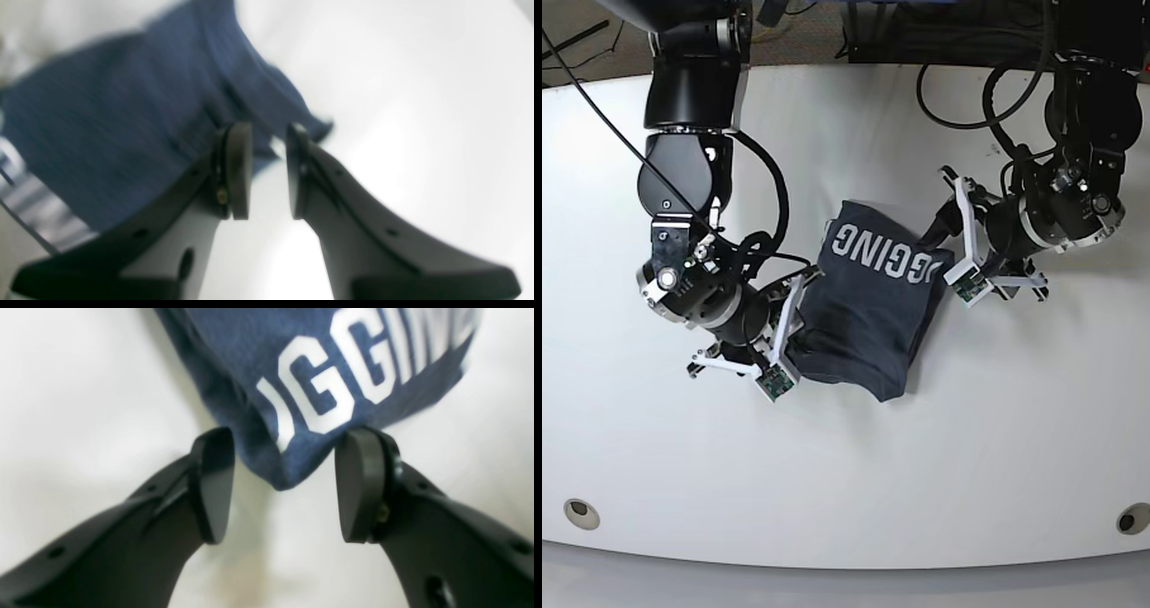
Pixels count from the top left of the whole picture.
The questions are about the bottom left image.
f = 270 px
Is the spot at pixel (190, 549) out past 20 cm from the camera? -> No.
Is the spot at pixel (66, 317) out past 28 cm from the camera? -> No.
Is the spot at pixel (432, 426) out past 27 cm from the camera? -> No.
Is the spot at pixel (113, 448) out past 38 cm from the camera? -> No.
Is the spot at pixel (324, 409) out past 6 cm from the camera? -> Yes.
Is the spot at pixel (89, 475) out past 45 cm from the camera? -> No.
What depth does the camera see the spot at pixel (188, 409) at, in centimeters? Just the number. -> 18.9
How far is the spot at pixel (113, 448) located from the spot at pixel (190, 549), in centimeters? Just the number. -> 13.6
